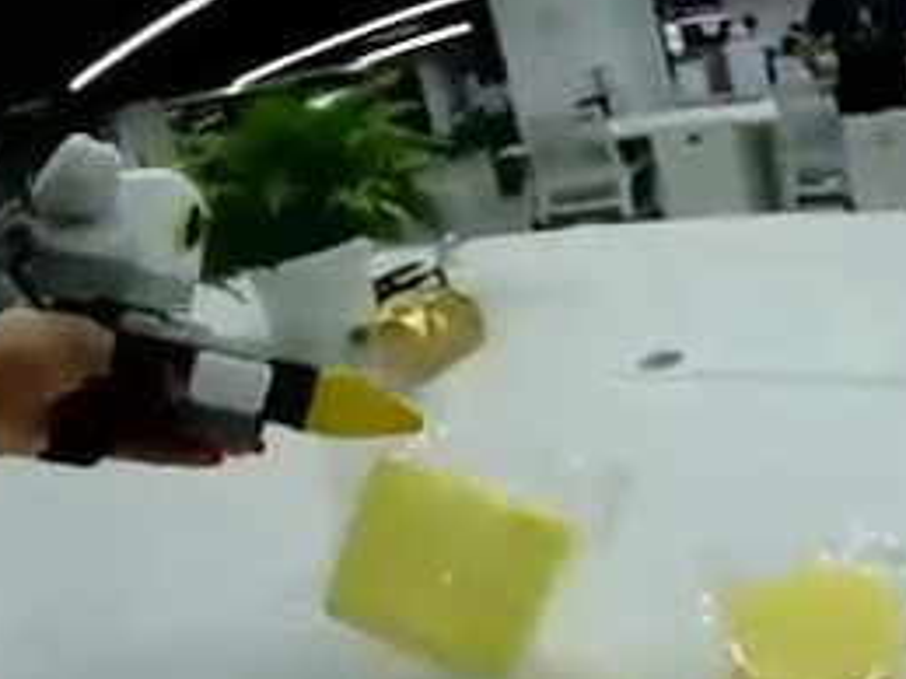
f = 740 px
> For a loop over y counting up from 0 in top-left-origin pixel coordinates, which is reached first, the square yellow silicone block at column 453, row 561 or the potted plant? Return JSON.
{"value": "the potted plant"}
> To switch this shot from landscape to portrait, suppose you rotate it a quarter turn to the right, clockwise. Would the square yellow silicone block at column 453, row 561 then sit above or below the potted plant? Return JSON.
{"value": "below"}
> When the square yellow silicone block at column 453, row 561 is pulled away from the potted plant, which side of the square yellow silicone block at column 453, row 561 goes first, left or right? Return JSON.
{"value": "right"}
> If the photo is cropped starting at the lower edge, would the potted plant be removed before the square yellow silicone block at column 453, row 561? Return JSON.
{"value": "no"}
